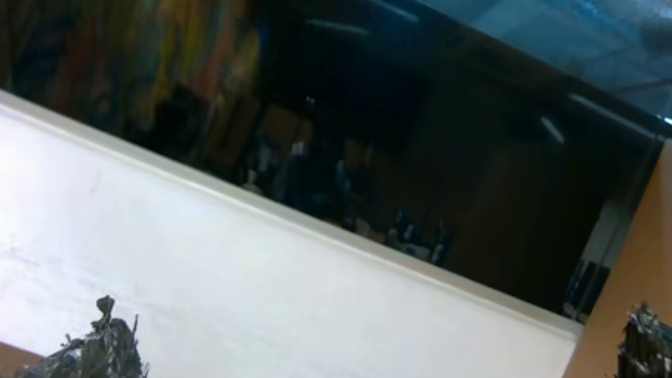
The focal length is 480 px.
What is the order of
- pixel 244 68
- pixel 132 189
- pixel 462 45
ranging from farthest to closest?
1. pixel 244 68
2. pixel 462 45
3. pixel 132 189

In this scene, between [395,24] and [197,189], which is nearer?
[197,189]

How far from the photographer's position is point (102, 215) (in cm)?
81.9

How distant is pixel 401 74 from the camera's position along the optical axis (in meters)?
0.932

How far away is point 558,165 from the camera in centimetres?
91.3

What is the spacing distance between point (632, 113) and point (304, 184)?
2.142ft

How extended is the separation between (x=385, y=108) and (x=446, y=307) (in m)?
0.395

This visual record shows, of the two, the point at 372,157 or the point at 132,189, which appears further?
the point at 372,157

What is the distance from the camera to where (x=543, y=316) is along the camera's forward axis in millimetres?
888

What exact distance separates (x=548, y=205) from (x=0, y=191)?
96.5 cm

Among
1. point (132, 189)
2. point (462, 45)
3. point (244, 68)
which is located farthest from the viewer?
point (244, 68)

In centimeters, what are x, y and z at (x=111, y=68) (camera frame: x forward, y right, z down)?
(104.4, -47.0, -25.3)

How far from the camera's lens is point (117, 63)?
1041mm

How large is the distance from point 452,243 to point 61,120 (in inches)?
28.29

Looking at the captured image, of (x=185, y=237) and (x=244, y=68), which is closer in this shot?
(x=185, y=237)

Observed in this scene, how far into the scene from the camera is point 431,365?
2.888 feet

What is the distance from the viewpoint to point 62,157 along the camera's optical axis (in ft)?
2.653

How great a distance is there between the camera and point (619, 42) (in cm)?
242.2

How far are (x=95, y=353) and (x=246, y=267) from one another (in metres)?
0.771

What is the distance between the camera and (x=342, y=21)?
942mm

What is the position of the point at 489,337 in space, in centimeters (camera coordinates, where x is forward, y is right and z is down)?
(88.3, 28.9, 27.8)

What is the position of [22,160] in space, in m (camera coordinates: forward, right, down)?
(0.806, -0.502, -0.045)

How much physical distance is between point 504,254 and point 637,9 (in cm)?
212.6
